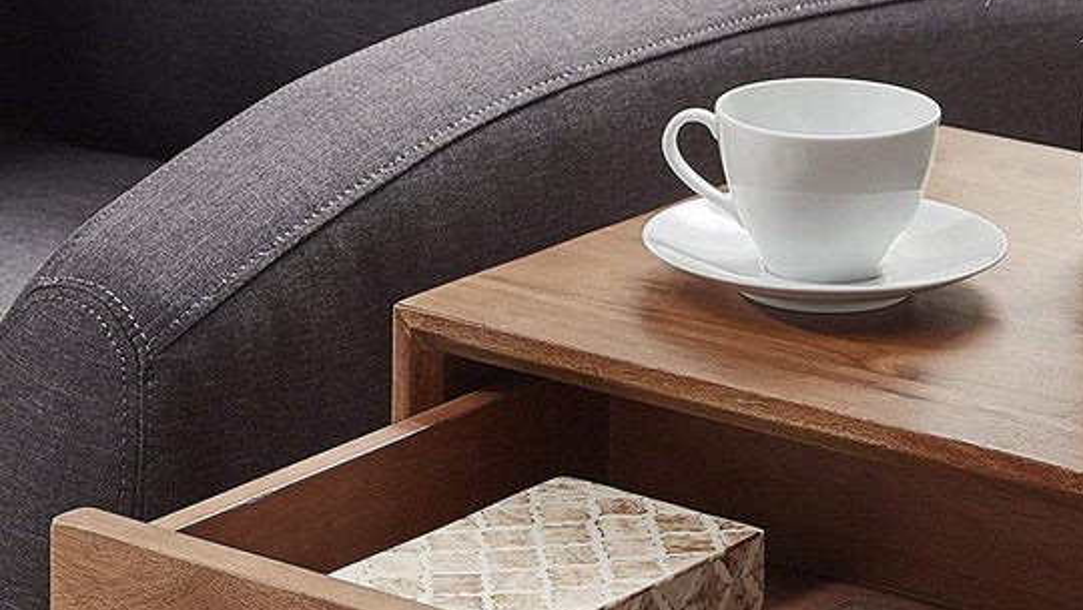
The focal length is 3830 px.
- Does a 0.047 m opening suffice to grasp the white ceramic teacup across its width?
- no
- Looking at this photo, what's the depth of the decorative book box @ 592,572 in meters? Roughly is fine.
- around 1.5 m
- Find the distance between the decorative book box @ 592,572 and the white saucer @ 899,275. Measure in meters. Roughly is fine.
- around 0.2 m
